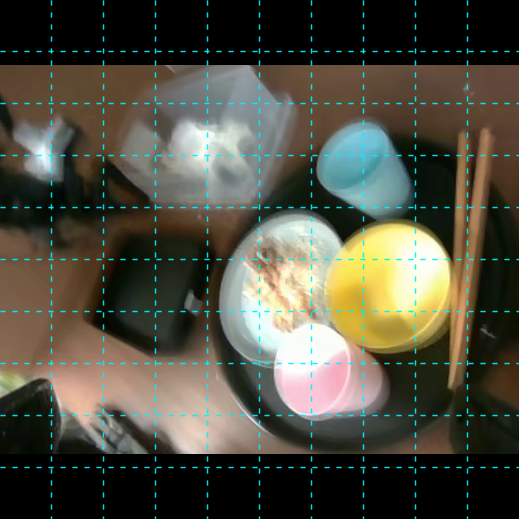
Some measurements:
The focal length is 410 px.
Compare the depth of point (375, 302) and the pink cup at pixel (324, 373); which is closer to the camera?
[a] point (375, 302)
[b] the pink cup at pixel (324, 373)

b

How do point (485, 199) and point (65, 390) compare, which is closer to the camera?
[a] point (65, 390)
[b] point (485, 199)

b

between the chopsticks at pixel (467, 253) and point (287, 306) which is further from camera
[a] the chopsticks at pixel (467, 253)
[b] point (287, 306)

b

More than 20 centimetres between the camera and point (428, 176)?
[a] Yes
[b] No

a

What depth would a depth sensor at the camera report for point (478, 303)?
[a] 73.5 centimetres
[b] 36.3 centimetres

b

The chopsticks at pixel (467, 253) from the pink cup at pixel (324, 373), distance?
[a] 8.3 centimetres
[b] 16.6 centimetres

b

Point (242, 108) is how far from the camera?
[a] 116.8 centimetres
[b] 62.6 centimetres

b

